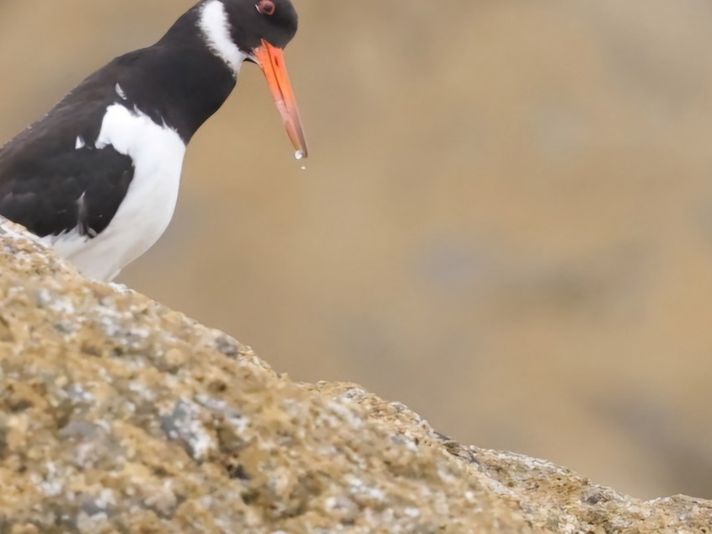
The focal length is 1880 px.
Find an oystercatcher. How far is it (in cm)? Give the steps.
Pixel: (138, 131)
Endpoints: (23, 225), (286, 1)
Size in the image = √((286 - 23)² + (225 - 1)²) = 345 px
Physical size ≈ 22.5 cm
Depth = focal length × physical size / size in the image = 1880 × 22.5 / 345 = 122.6 cm
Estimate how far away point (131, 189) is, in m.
1.21
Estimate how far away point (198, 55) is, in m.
1.29
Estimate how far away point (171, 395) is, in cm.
74.3
